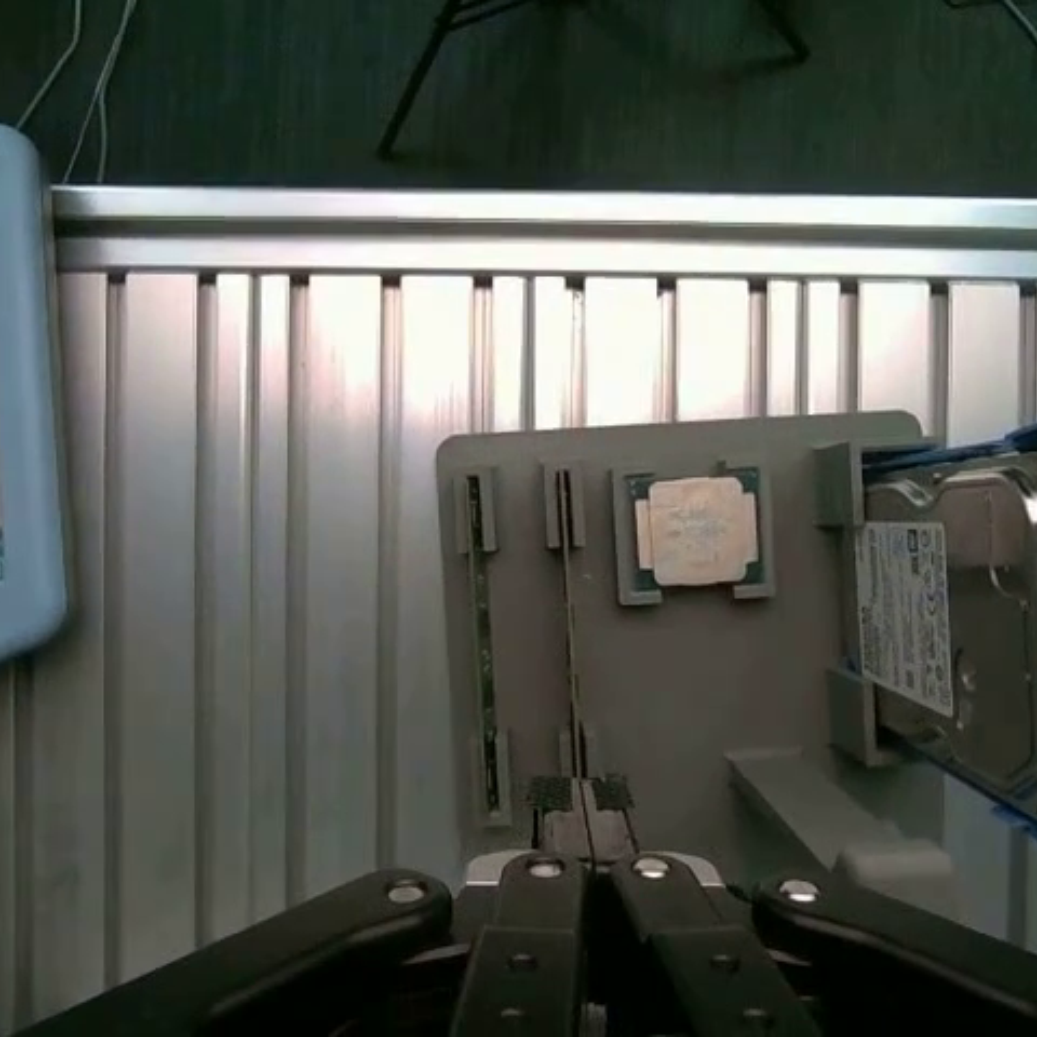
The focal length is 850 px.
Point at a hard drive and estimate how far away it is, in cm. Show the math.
Pixel: (994, 653)
Edges: (987, 455), (1006, 805)
Size in pixels = sqrt((1006 - 987)^2 + (805 - 455)^2) = 351 px
Actual size ≈ 10.1 cm
Distance = focal length * actual size / size in pixels = 850 * 10.1 / 351 = 24.5 cm
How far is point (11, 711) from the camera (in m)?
0.37
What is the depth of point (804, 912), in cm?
9.6
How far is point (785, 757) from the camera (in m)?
0.36
